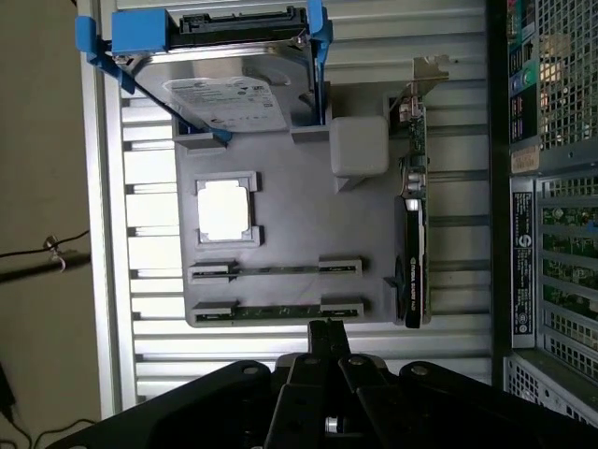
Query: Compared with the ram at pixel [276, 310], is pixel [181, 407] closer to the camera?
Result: Yes.
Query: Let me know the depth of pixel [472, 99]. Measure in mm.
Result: 315 mm.
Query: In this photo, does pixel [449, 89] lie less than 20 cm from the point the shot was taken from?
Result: No.
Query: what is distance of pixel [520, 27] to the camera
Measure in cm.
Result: 27.5 cm.
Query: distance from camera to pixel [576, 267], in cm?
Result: 25.1 cm.
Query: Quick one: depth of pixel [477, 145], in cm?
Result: 31.6 cm.
